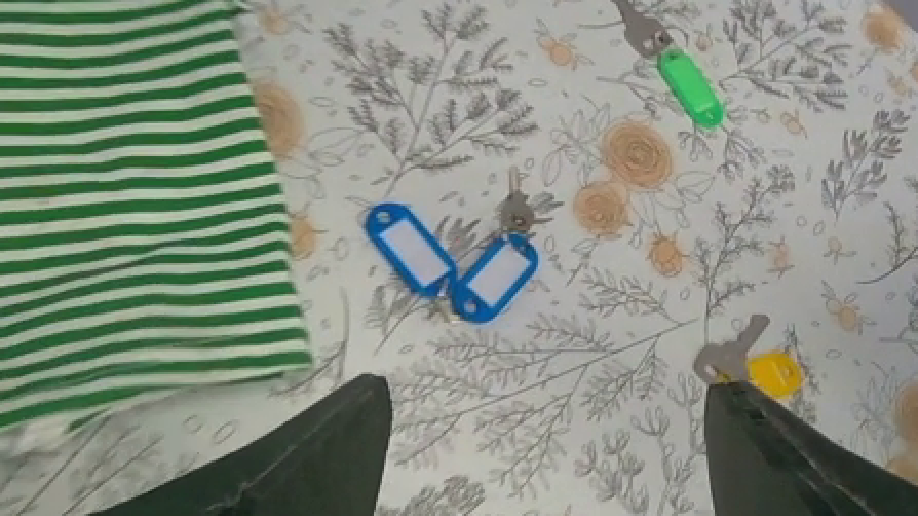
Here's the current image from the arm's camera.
Does the end effector need a leftward or rightward shift to align with the green tag @ (678, 70)?
Answer: right
Figure out the distance from the fingertips to the blue plastic key tag @ (397, 231). Answer in meters.
Answer: 0.209 meters
Please say whether the yellow key lies to the right of the robot's hand. Write 1 for yes and 0 for no.
Answer: 1
How far the fingers are from the cloth @ (95, 225) in meters?
Answer: 0.223 meters
The green tag @ (678, 70) — how far ahead of the fingertips along the approach axis in meters?
Answer: 0.292 meters
